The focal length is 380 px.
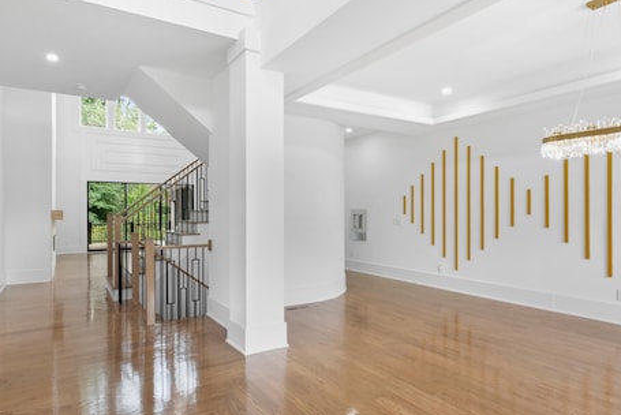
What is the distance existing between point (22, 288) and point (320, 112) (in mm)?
5881

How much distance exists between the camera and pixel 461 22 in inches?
153

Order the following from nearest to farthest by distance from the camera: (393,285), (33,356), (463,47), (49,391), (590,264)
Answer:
(49,391) < (33,356) < (463,47) < (590,264) < (393,285)

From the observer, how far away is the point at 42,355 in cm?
341

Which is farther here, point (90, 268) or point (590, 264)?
point (90, 268)

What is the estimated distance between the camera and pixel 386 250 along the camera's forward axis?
8.36 m

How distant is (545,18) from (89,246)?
12.7 m

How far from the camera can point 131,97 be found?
5468mm

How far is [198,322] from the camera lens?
4.63 m

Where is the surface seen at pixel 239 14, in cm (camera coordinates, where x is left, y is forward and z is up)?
(73, 377, 195)

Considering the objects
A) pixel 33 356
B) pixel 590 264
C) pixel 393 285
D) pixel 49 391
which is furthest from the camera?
pixel 393 285

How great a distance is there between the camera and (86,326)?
4300 millimetres

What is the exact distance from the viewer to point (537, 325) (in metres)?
5.10

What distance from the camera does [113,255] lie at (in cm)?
679

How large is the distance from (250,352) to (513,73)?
4933mm

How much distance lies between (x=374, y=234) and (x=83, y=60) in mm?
6459

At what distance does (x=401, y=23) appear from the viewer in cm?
303

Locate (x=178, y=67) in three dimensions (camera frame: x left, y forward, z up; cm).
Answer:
(162, 446, 170)

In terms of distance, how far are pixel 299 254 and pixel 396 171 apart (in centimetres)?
327

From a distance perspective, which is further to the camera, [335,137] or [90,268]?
[90,268]

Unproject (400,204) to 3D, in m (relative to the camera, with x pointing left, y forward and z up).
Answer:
(-1.83, 8.10, 0.07)

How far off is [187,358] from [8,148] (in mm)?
5788
